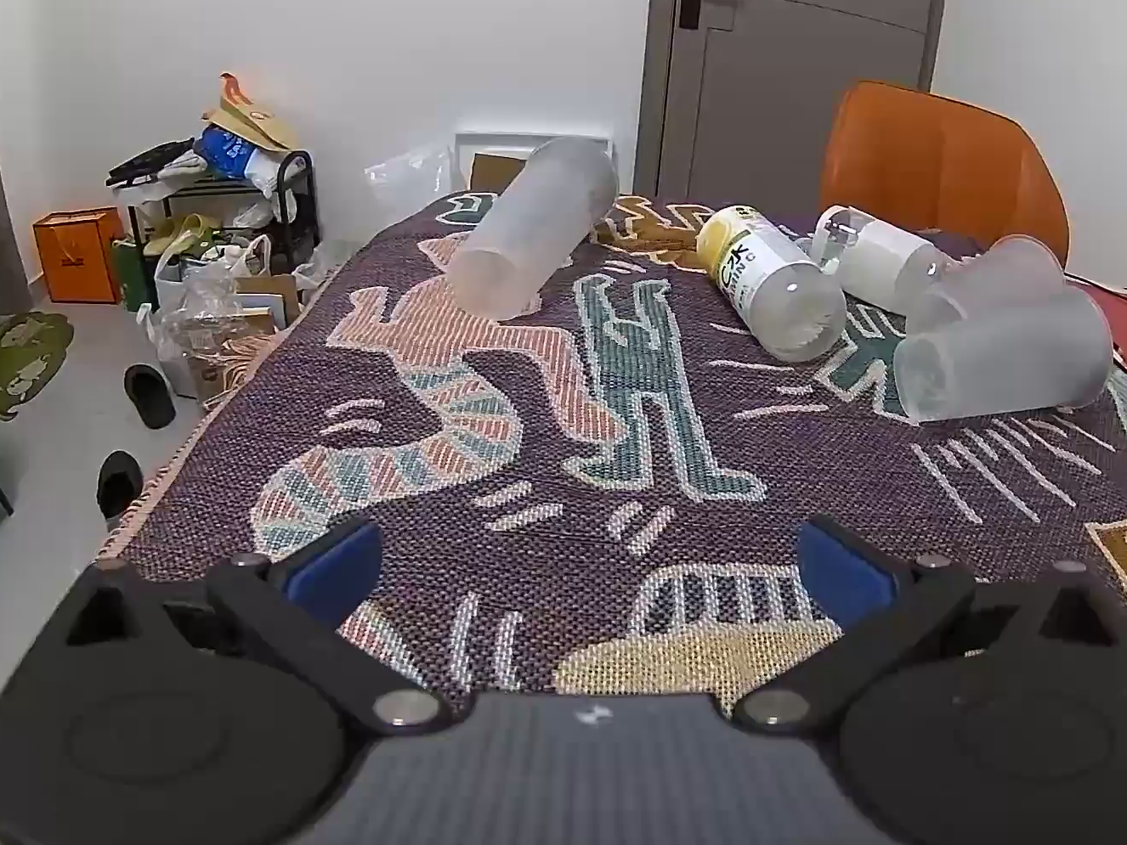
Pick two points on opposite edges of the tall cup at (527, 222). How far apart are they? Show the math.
Real span ≈ 6.6 cm
Opposite edges: (496, 198), (569, 256)
Span in the image = √((569 - 496)² + (256 - 198)²) = 93 px
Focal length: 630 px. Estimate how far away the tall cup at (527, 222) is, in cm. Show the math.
Distance from the camera = focal length × real span / span in the image = 630 × 6.6 / 93 = 44.7 cm
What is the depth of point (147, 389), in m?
1.36
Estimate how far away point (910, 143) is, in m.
0.81
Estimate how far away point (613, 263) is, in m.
0.47
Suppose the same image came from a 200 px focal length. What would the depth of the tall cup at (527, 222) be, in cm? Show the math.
Distance from the camera = focal length × real span / span in the image = 200 × 6.6 / 93 = 14.2 cm
